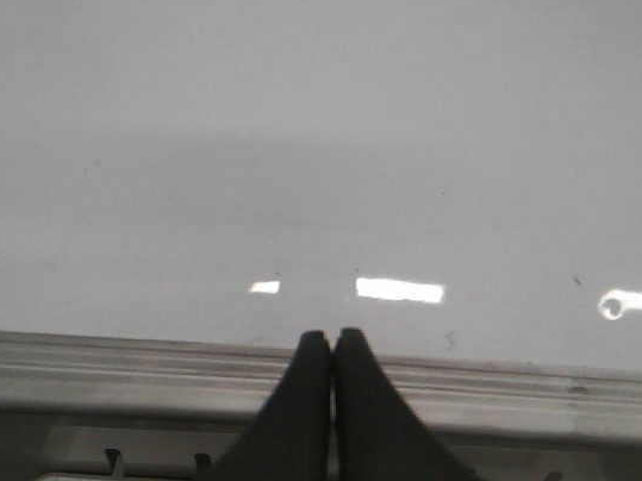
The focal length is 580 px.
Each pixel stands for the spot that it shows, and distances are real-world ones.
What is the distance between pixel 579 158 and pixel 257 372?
4.40 inches

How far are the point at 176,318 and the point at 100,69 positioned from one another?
0.074 m

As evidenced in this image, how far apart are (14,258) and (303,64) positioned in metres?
0.097

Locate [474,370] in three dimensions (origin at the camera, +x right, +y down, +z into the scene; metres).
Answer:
(0.042, 0.035, 0.160)

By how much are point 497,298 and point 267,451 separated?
11.3cm

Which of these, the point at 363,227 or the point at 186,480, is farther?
the point at 186,480

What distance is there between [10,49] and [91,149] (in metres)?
0.036

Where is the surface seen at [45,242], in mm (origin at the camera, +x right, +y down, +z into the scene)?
(-77, 0, 166)

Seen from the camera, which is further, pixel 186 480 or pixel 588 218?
pixel 186 480

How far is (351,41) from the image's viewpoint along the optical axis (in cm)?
16.8

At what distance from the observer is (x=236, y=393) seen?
159mm

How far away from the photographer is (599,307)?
0.171 m

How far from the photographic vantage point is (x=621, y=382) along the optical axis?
15.7 centimetres

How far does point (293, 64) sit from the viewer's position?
0.551 ft

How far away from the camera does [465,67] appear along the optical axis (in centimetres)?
17.0

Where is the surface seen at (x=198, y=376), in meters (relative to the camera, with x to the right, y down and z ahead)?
(-0.033, 0.037, 0.161)

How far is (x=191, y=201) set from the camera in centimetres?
16.7

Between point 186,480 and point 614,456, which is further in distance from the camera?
point 186,480

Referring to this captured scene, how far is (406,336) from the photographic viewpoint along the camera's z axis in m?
0.169

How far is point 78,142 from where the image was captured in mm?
166
